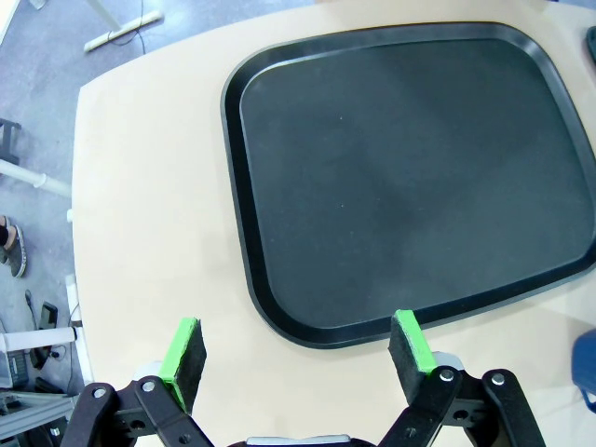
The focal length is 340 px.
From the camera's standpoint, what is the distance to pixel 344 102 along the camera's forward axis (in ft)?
0.908

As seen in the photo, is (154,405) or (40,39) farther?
(40,39)

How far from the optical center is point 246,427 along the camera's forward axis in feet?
0.807

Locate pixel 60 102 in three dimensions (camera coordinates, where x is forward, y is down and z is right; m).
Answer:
(1.386, -0.669, -1.251)

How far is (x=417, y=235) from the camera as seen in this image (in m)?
0.252

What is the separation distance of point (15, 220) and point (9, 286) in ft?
1.111

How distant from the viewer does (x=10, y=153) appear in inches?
54.68

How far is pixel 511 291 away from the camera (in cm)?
23.0

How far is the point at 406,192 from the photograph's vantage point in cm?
25.8

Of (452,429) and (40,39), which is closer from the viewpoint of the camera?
(452,429)

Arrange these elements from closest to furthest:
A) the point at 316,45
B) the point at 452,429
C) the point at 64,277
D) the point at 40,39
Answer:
the point at 452,429 < the point at 316,45 < the point at 64,277 < the point at 40,39

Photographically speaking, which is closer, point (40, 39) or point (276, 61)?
point (276, 61)

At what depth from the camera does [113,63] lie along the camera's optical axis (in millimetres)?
1379

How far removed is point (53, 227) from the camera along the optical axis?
1.242 meters

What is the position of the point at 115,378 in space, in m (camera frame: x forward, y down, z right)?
(0.263, 0.140, -0.170)

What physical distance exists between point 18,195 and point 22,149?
27.8 centimetres

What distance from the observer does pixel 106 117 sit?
311mm

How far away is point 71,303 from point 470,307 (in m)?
1.444

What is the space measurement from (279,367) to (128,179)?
0.220 metres

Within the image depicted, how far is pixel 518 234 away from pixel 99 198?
38.8 centimetres

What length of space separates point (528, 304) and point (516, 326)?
0.070ft

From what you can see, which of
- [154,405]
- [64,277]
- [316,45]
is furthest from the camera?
[64,277]

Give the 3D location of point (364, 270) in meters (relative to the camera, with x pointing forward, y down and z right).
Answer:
(0.252, 0.031, 0.051)
